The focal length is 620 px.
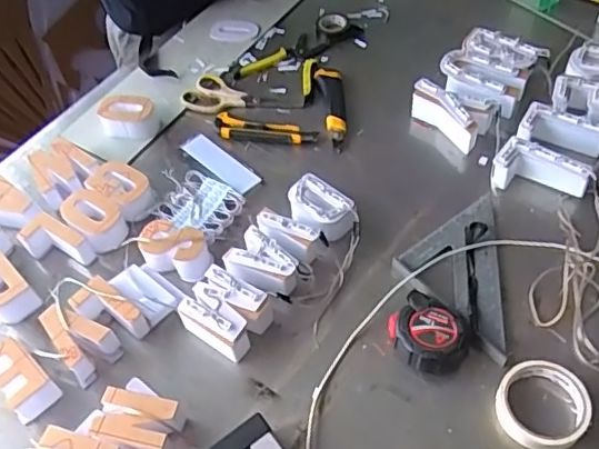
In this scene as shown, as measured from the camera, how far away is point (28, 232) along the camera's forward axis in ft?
2.660

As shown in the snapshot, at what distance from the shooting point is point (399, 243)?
80.6cm

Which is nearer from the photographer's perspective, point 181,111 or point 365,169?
point 365,169

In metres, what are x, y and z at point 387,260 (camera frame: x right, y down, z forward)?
(0.111, 0.046, 0.791)

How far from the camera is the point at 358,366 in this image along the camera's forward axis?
705mm

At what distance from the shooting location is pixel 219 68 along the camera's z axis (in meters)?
1.048

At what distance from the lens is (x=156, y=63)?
42.37 inches

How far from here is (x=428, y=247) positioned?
0.798 meters

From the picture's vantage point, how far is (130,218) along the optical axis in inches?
32.88

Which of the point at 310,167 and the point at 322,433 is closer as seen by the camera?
the point at 322,433

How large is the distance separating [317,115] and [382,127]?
101 millimetres

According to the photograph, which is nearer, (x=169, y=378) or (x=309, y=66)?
(x=169, y=378)

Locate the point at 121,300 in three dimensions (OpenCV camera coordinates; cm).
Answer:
(-21.1, 9.0, 74.1)

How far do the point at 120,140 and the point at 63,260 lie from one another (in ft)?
0.673

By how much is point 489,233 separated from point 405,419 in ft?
0.898

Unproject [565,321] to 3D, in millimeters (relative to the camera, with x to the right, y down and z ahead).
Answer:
(306, 112, 719)

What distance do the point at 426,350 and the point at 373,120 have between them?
39.6 cm

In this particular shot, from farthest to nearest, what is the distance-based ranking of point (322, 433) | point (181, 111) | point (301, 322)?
point (181, 111), point (301, 322), point (322, 433)

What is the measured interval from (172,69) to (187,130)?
0.137 meters

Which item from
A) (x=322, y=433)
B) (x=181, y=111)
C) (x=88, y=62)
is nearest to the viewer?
(x=322, y=433)

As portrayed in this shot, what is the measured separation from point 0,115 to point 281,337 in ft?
4.006

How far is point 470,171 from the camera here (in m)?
0.883

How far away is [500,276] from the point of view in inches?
30.42
